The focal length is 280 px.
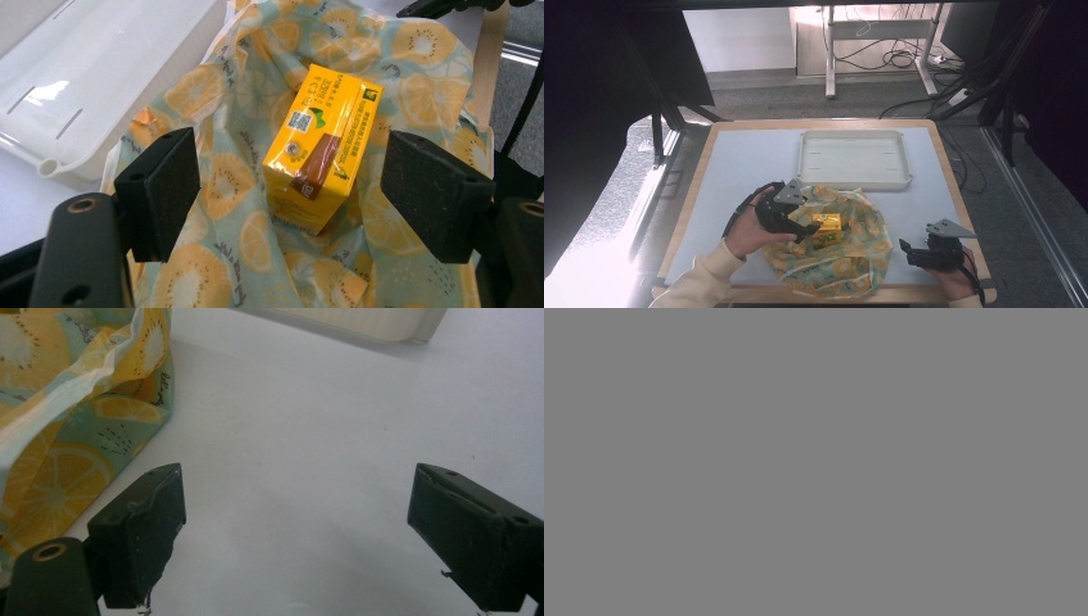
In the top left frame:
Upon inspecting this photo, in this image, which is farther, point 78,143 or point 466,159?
point 78,143

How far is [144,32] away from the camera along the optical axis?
12.01 inches

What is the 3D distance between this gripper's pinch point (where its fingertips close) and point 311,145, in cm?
2.2

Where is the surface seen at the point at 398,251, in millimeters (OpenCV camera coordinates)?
(71, 55, 157)

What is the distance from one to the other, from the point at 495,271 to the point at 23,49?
42.2cm

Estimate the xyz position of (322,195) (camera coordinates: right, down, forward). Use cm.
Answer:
(2.3, 1.9, 12.6)

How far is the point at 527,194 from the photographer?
0.34m

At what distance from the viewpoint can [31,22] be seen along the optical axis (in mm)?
310

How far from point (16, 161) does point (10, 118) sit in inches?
1.84

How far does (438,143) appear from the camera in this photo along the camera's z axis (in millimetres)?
151

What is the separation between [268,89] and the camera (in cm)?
21.9

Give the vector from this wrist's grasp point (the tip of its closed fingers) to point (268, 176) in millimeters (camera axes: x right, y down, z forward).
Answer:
(-6, 15, 24)

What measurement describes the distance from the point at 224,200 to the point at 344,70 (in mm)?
145

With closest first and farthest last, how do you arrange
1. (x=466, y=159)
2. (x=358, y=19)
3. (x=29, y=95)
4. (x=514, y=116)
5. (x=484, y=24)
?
(x=466, y=159) → (x=358, y=19) → (x=29, y=95) → (x=484, y=24) → (x=514, y=116)

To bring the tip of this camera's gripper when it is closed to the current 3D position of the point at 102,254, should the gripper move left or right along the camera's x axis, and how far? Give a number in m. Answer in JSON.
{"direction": "left", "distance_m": 0.039}

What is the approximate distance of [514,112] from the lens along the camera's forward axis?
1046 mm

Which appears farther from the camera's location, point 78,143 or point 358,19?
point 78,143

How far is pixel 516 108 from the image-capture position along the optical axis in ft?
3.46

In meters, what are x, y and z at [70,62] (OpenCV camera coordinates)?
(-0.212, -0.097, 0.290)

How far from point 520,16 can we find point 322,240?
5.554ft

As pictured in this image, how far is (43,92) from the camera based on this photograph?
0.27 meters

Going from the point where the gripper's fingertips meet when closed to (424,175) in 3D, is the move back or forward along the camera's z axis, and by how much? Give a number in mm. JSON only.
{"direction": "back", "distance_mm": 21}

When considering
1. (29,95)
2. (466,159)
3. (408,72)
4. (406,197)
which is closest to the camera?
(406,197)

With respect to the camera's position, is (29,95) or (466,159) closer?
(466,159)

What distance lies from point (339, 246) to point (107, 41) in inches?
12.31

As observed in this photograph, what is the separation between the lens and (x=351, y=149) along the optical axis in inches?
4.91

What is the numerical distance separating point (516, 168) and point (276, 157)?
0.40 meters
